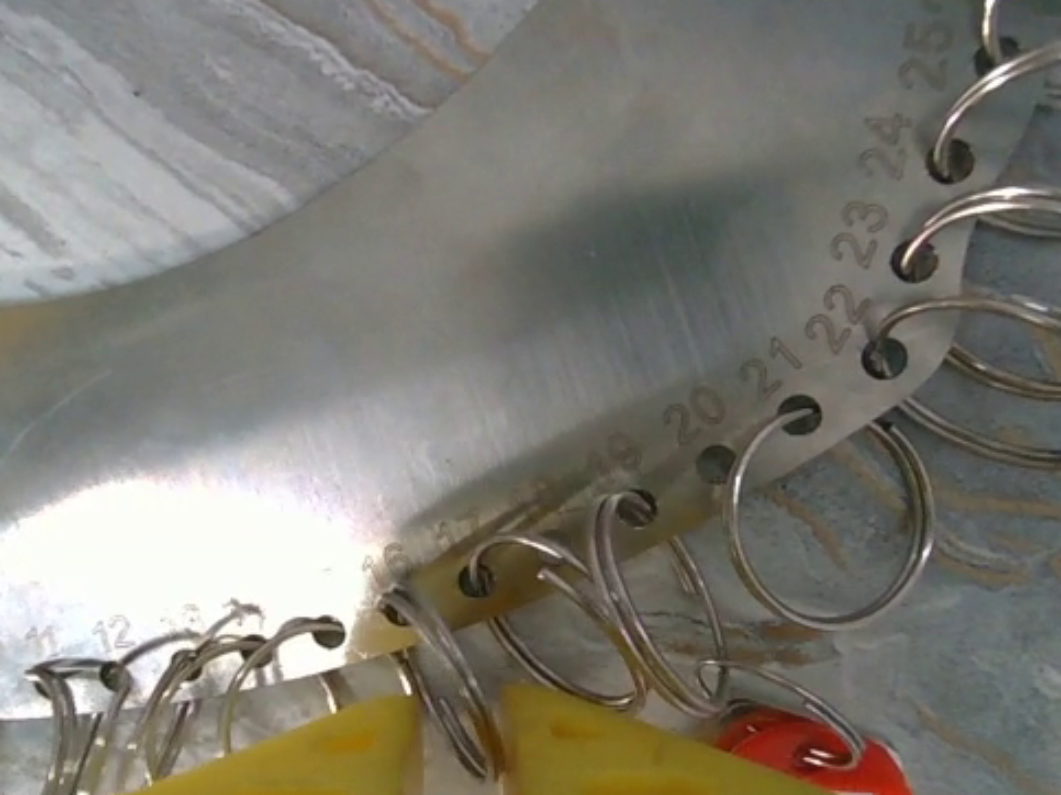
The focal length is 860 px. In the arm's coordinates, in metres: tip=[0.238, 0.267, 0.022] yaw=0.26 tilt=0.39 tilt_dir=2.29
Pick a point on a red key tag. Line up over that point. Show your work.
Red key tag: pixel (780, 741)
Where the gripper would land: (474, 701)
Offset right in the picture ≈ 0.035 m
Offset up in the picture ≈ -0.002 m
Picture right, in the arm's axes = (cos(yaw), sin(yaw)) = (cos(0.26), sin(0.26)) = (0.966, 0.257)
Picture up, in the arm's axes = (-sin(yaw), cos(yaw)) = (-0.257, 0.966)
Move = offset right × picture right + offset up × picture up = 0.035 × (0.966, 0.257) + (-0.002) × (-0.257, 0.966) = (0.034, 0.007) m
Goal = tip + move = (0.238, 0.267) + (0.034, 0.007) = (0.272, 0.274) m
Distance to move = √(0.034² + 0.007²) = 0.035 m
Already lined up (within 0.02 m)? 0.035 ≥ 0.02, so no
